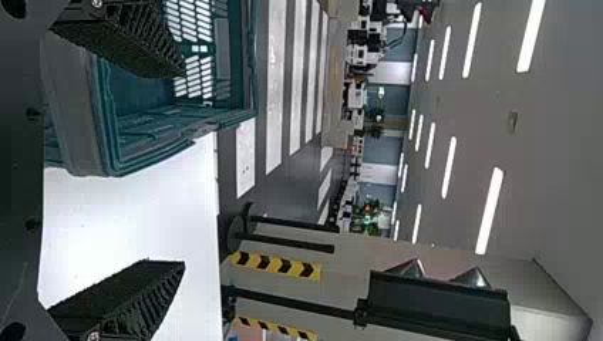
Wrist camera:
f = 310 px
[request] quick q: point [464, 139] farther from cam than point [420, 253]?
(A) Yes
(B) No
[reply] A
[request] Which is the far one, point [329, 105] or point [312, 74]?
(A) point [329, 105]
(B) point [312, 74]
[reply] A
[request] How far back from the lens is point [465, 130]?
(A) 965 cm
(B) 540 cm
[reply] B
[request] Straight-line distance, point [464, 139] to point [329, 105]?
(A) 278 cm
(B) 72 cm
(C) 142 cm
(D) 37 cm
[reply] A
[request] How much distance separates the camera from point [509, 235]?
(A) 339 cm
(B) 553 cm
[reply] A
[request] Point [159, 179] — depth?
(A) 29 cm
(B) 52 cm
[reply] B
[request] In the actual world, point [312, 74] is how far from point [509, 235]?
(A) 226 cm
(B) 144 cm
(C) 356 cm
(D) 559 cm
[reply] C
[request] Estimate the distance that separates point [159, 179] and point [420, 253].
(A) 567 cm
(B) 73 cm
(C) 286 cm
(D) 144 cm
[reply] C
